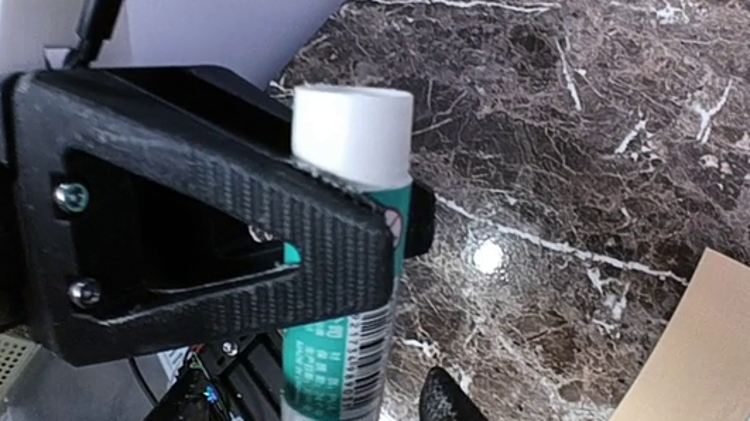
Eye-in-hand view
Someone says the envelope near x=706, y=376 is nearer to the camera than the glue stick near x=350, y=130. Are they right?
no
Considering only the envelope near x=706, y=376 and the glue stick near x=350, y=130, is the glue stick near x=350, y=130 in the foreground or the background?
the foreground
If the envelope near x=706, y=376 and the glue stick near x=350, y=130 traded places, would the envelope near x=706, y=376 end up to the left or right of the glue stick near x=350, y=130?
left
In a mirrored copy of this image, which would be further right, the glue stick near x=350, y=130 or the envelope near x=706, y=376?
the glue stick
